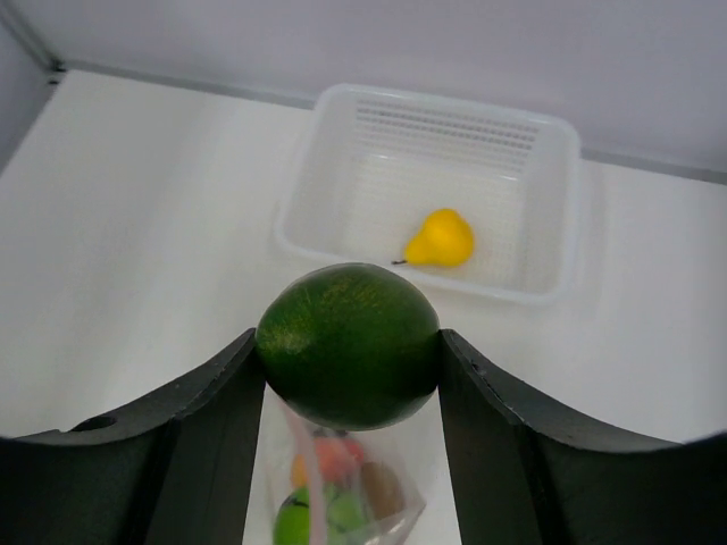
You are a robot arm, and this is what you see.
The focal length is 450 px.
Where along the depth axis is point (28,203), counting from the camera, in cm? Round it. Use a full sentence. From the viewpoint of this photo, point (28,203) is 68 cm away.
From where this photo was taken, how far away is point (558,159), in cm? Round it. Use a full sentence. Seen from the camera, point (558,159) lies at a depth of 58 cm.
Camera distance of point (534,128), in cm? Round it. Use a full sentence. Measured from the camera, point (534,128) is 59 cm away.
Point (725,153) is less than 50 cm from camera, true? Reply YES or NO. NO.
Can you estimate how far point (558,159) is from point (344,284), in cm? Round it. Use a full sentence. The straight-line distance between point (344,284) and point (558,159) is 55 cm.
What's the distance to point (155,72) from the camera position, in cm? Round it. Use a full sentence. The depth of point (155,72) is 76 cm.
